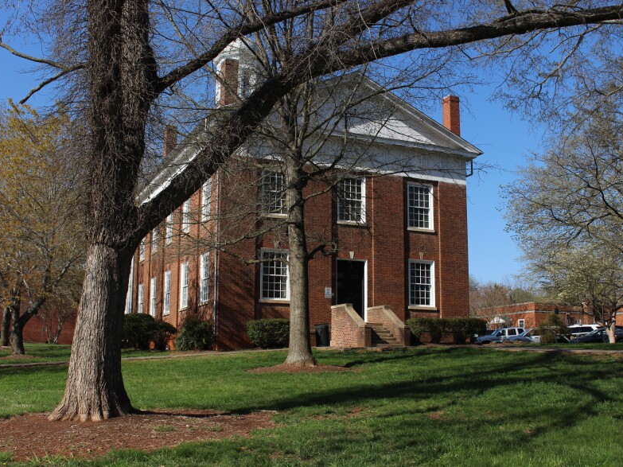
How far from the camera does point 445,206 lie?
95.3 ft

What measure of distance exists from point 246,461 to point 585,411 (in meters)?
5.60

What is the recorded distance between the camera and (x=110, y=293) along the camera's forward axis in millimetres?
8725

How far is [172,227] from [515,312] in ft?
176

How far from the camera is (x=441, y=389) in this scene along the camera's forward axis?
39.9 feet

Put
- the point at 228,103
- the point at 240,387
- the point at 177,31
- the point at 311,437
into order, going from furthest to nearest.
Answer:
1. the point at 228,103
2. the point at 240,387
3. the point at 177,31
4. the point at 311,437

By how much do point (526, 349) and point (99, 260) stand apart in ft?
46.8

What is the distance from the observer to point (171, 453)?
7017mm

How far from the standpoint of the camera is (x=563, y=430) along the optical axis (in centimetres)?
864

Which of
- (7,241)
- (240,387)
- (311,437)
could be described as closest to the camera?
(311,437)

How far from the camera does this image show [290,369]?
15.8 m

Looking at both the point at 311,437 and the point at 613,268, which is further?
the point at 613,268

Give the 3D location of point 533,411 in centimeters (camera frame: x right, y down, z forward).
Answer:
(329, 264, 990)

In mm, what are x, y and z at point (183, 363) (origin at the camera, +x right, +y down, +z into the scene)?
(-3579, 3625, 18761)

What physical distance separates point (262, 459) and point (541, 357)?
39.6ft

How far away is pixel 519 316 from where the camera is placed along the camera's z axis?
217 feet

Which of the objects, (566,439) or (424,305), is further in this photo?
(424,305)

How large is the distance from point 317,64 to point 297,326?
9.18 meters

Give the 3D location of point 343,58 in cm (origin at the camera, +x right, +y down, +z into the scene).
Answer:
(42, -230, 881)

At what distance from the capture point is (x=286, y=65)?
911cm

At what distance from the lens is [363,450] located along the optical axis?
738 centimetres

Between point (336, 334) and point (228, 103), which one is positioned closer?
point (228, 103)

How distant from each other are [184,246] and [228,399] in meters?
7.34
